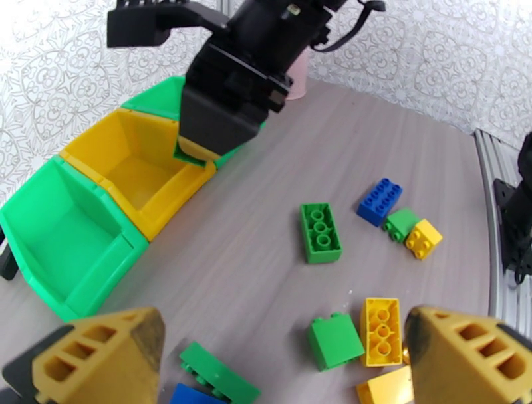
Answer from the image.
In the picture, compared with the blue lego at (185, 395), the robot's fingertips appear higher.
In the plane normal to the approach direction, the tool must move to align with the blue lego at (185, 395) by 6.9 cm left and 11.2 cm down.
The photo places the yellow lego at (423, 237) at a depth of 26.1 cm.
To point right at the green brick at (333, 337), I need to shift 4.0 cm right and 10.0 cm down.
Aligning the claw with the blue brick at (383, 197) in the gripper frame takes 12.3 cm right and 6.4 cm down.
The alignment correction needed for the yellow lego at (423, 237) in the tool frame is 15.1 cm right and 7.7 cm down.
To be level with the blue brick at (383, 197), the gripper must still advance 21.9 cm.
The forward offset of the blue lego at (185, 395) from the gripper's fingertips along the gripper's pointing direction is 0.7 cm.
